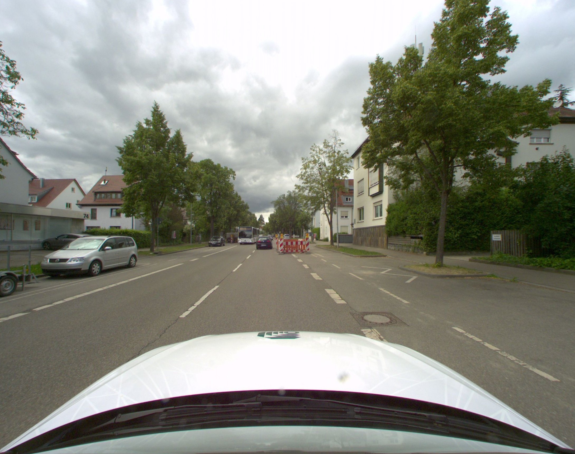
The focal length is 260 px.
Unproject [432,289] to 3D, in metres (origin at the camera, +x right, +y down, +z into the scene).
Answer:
(3.89, 1.67, 7.06)

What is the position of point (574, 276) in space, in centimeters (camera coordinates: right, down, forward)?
(885, 152, 834)

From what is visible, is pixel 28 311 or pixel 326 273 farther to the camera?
pixel 326 273

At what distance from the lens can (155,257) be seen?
60.0 feet

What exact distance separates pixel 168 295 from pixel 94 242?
21.5 feet

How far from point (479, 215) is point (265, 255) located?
14232 millimetres

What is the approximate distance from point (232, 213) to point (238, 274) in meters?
49.8

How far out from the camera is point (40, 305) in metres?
5.43

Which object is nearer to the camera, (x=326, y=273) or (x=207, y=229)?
(x=326, y=273)

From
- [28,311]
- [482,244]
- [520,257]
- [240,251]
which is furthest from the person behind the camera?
[240,251]

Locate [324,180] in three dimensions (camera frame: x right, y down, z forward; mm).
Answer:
(3591, -4613, 26008)

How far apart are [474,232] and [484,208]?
1596 millimetres

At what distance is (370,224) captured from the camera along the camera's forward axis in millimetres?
26455

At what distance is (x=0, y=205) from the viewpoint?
6731 mm

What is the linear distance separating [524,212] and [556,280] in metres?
3.39

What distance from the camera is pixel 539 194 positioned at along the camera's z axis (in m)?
9.77

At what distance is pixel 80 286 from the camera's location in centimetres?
781

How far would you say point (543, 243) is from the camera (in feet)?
32.0

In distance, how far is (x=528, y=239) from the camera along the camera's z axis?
11.4 metres

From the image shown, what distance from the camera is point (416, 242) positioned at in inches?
706

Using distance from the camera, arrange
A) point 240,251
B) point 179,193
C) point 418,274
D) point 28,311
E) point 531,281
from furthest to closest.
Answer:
point 240,251 → point 179,193 → point 418,274 → point 531,281 → point 28,311

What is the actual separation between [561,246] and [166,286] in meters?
13.4

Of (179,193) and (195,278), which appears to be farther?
(179,193)
